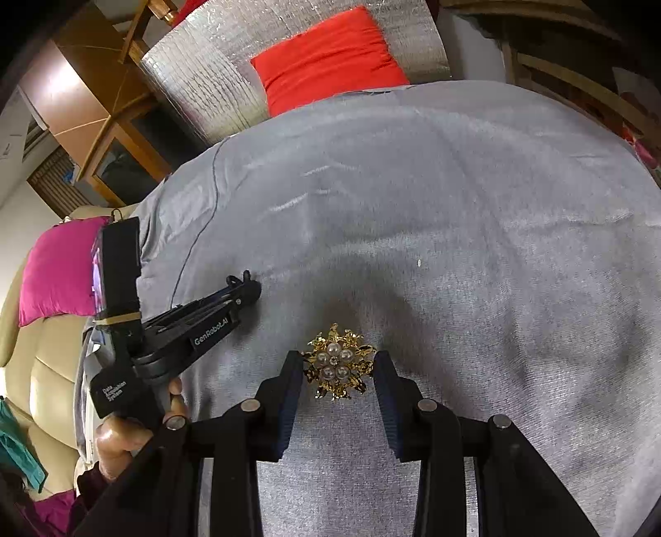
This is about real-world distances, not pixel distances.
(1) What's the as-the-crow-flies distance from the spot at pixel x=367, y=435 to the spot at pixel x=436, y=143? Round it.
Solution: 12 inches
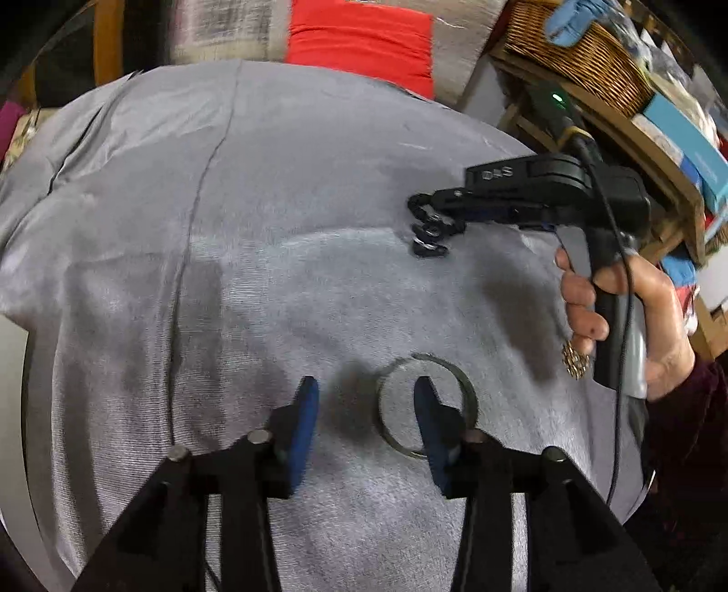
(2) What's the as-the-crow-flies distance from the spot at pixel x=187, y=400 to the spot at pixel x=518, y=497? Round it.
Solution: 8 inches
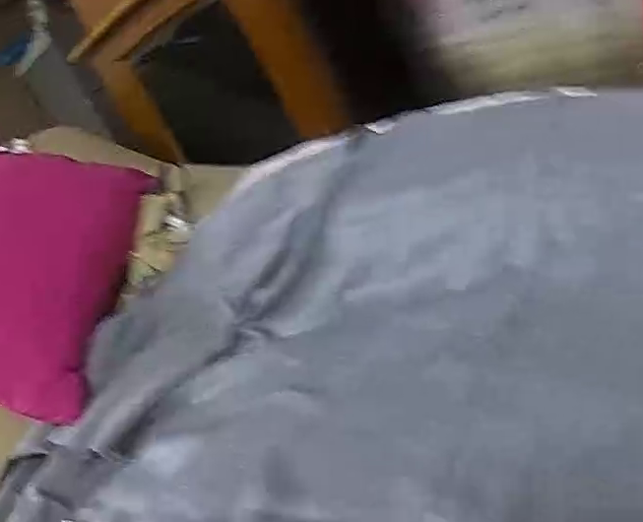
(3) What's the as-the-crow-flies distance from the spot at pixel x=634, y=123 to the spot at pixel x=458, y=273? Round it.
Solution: 9 inches
